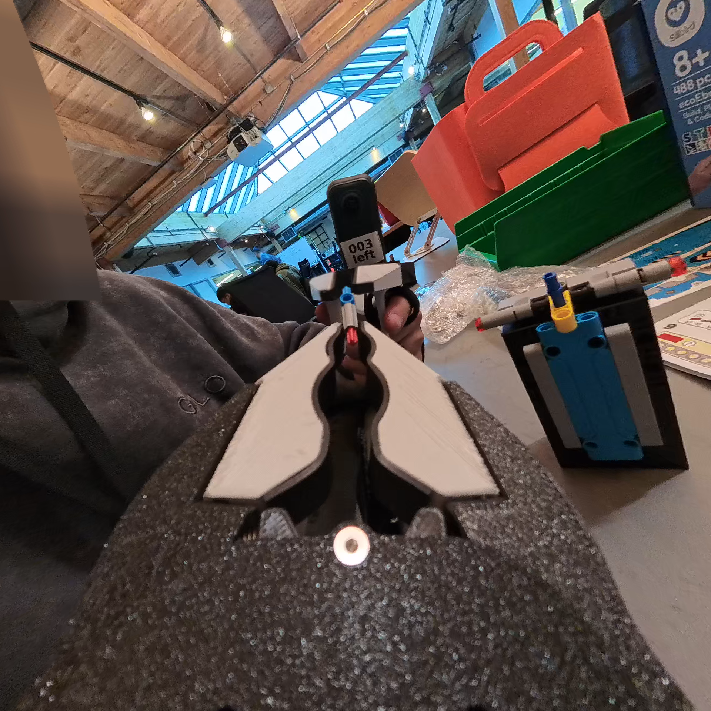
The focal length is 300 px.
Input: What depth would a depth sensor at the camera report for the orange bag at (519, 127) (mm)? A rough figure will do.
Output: 530 mm from the camera.
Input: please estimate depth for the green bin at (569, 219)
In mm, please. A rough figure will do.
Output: I'd say 394 mm.
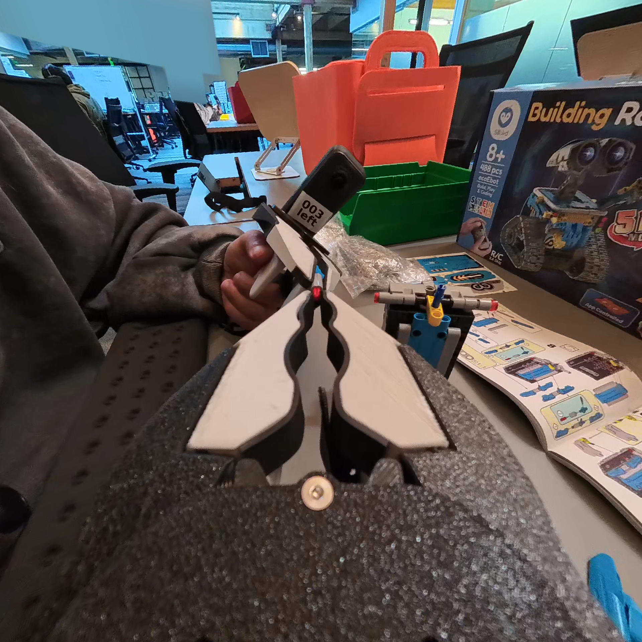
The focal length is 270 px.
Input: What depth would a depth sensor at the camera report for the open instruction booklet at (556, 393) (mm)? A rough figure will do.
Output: 229 mm from the camera.
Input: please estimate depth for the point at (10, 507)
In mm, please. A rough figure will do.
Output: I'd say 182 mm.
